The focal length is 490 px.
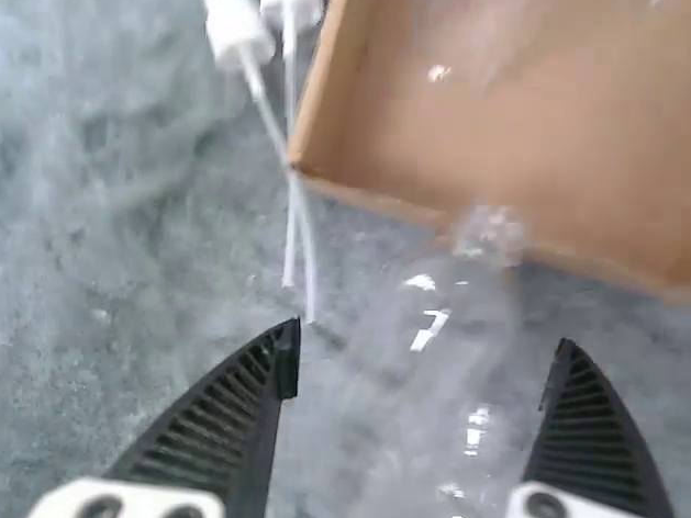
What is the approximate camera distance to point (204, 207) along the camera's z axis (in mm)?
211

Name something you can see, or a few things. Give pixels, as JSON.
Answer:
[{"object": "capless clear bottle", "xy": [463, 367]}]

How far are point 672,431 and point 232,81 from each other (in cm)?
22.6

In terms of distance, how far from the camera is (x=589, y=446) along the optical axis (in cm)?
8.6

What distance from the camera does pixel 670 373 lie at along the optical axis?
189 mm

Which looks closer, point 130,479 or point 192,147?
point 130,479

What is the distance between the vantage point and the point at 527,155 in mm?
204

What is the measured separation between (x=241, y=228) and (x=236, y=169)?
0.083 ft

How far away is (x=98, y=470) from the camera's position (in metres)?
0.212

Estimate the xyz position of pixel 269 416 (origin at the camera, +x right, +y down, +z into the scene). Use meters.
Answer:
(-0.016, 0.034, 0.107)

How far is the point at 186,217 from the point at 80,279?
0.172 feet

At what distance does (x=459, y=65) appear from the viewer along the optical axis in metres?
0.207

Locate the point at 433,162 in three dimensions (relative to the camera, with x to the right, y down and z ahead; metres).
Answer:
(0.037, -0.041, 0.208)

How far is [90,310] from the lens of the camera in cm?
21.4

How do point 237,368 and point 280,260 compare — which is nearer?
point 237,368

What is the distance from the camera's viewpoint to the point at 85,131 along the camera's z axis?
217 millimetres

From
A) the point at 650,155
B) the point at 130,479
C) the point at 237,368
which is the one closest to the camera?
the point at 130,479

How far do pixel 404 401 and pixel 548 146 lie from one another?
120mm
